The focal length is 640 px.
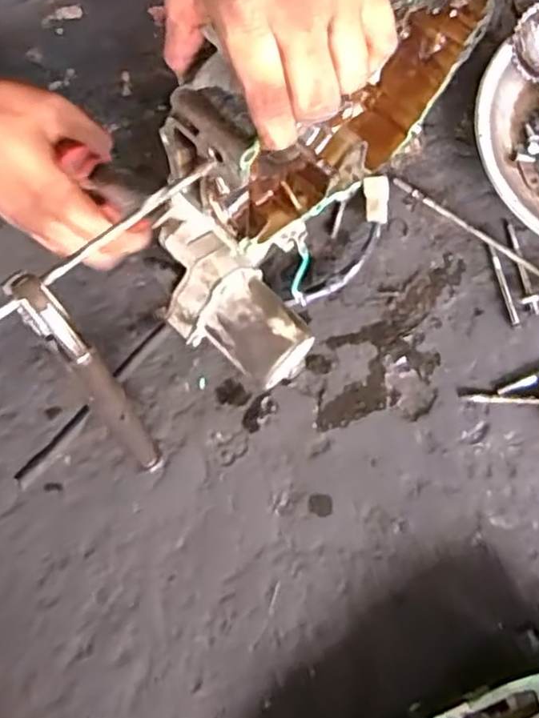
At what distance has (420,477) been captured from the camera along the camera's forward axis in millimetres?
472

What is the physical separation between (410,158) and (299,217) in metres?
0.12

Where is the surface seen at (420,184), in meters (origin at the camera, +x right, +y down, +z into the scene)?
(0.121, -0.139, 0.474)

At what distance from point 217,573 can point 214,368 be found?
0.13 m

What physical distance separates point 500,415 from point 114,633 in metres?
0.30

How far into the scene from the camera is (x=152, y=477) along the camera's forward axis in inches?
19.76

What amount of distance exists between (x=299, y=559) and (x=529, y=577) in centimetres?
15.6

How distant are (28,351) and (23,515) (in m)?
0.11

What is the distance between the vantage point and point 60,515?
51.5 cm

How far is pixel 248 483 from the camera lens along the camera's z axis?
1.611ft

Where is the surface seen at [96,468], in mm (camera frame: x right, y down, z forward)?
(-117, 66, 511)

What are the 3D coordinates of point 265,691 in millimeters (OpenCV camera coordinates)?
(5, 201, 491)

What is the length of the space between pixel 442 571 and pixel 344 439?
0.11 metres

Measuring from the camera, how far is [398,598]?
1.566 feet

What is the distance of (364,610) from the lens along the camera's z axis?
1.583 feet

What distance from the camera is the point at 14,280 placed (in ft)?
0.98

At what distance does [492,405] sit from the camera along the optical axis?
18.23 inches

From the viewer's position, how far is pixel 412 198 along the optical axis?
18.66 inches
